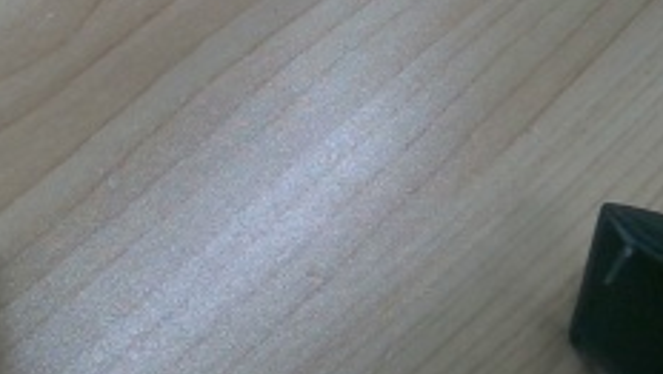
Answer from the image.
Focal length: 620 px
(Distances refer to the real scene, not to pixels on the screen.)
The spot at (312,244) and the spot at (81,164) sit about 0.043 m from each other.
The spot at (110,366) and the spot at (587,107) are 0.099 m apart.
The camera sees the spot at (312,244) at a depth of 0.104 m.
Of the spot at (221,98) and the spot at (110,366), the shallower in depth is the spot at (110,366).
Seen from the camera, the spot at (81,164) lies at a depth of 0.104 m.
